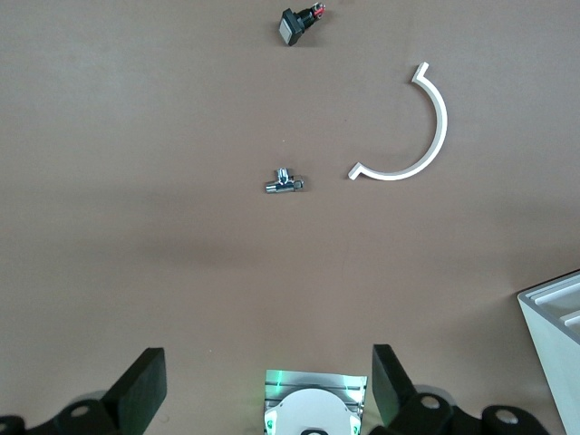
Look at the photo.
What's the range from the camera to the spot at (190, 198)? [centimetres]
57.7 centimetres.
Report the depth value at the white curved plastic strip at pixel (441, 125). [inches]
20.3 inches.
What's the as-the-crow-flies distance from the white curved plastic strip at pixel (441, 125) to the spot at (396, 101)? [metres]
0.075 metres.
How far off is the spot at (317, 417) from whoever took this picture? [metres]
0.628 metres.
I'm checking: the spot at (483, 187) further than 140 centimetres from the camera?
No.
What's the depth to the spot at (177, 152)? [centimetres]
55.8 centimetres.
